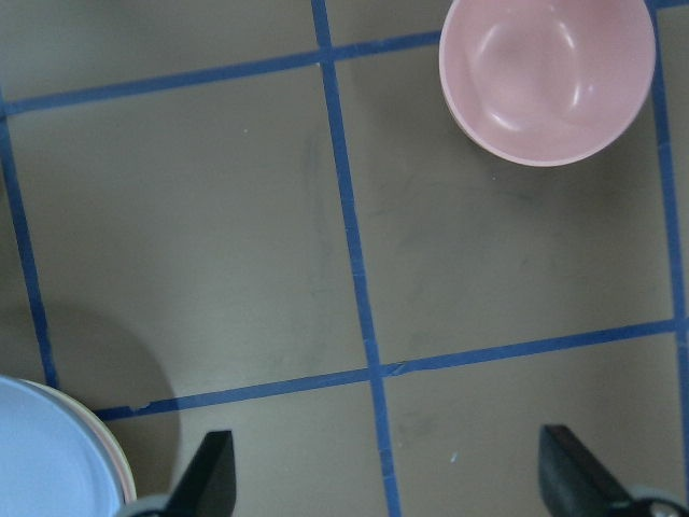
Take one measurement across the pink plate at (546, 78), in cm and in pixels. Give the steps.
Real span ≈ 13.1 cm
Edge pixels: (441, 82), (649, 82)
Span in pixels = 649 - 441 = 208 px
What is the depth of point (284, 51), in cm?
36.1
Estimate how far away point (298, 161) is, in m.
0.37
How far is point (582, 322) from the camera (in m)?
0.38
